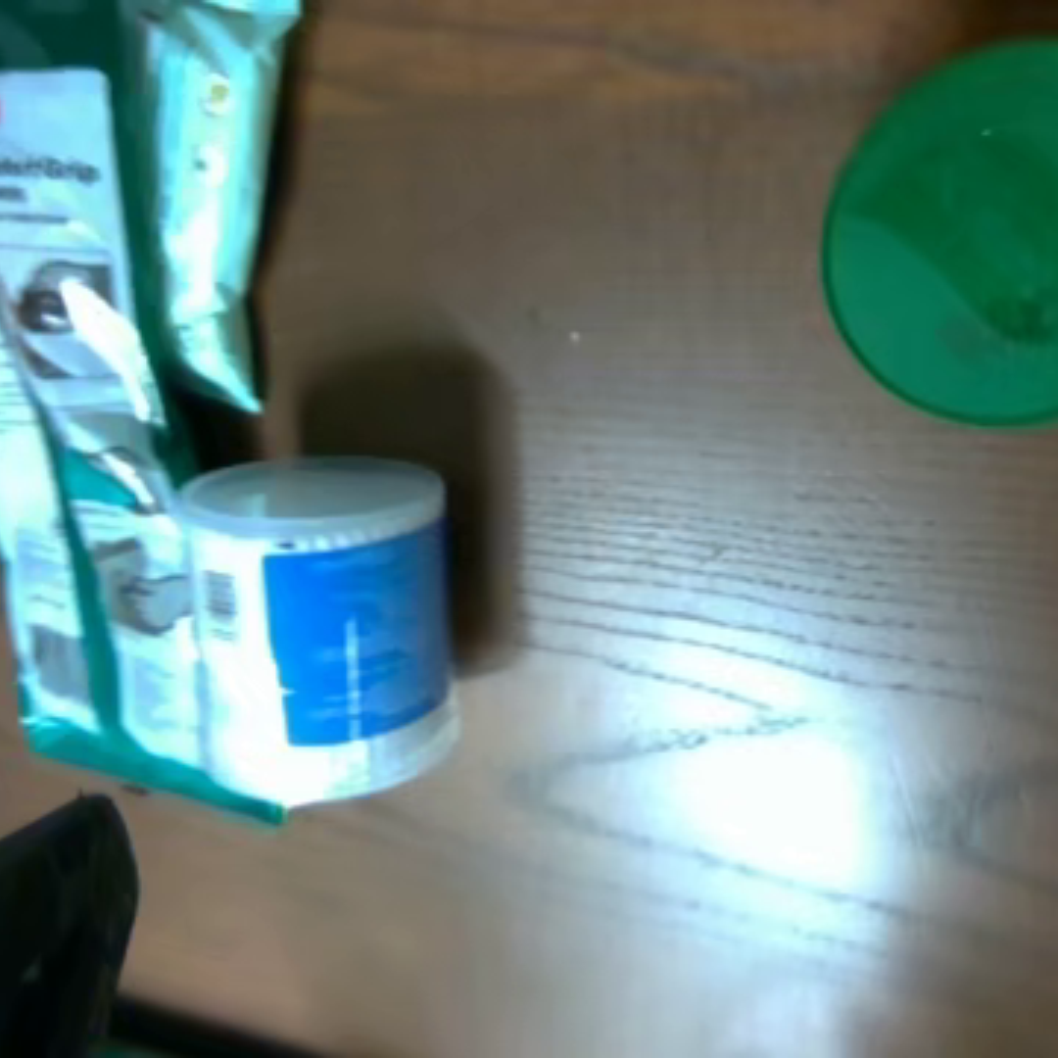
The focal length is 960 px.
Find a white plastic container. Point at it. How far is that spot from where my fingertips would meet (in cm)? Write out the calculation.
Where the fingertips would meet: at (594, 875), depth ≈ 9.5 cm
White plastic container: at (315, 530), depth ≈ 25.0 cm
Forward = object depth - fingertip depth = 25.0 - 9.5 = 15.5 cm
Right of the fingertips ≈ -7.3 cm
Down from the fingertips ≈ -3.3 cm
Straight-line distance = sqrt(forward^2 + right^2 + down^2) = sqrt(15.5^2 + (-7.3)^2 + (-3.3)^2) = 17.4 cm
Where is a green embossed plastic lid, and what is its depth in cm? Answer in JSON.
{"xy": [1021, 248], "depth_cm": 16.5}
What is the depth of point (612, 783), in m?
0.326
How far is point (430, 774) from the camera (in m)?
0.350
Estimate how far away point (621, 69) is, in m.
0.255
